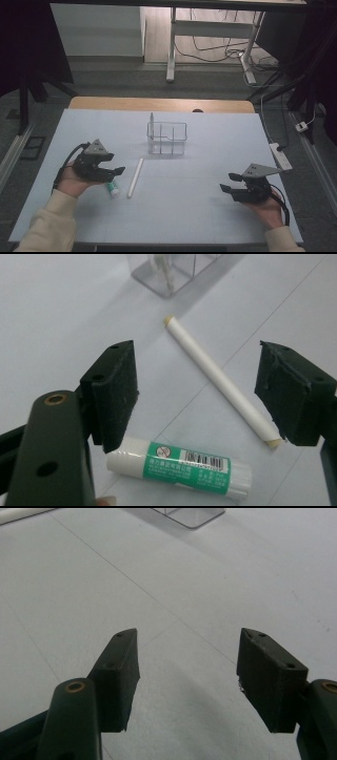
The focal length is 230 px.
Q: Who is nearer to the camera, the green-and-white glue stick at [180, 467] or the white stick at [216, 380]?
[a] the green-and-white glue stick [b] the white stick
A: a
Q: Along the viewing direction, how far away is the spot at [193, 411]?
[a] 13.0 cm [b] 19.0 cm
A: b
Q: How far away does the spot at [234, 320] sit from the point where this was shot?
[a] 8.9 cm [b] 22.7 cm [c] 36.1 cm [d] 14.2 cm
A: b
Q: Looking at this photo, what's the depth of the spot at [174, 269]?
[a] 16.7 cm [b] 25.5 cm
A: b
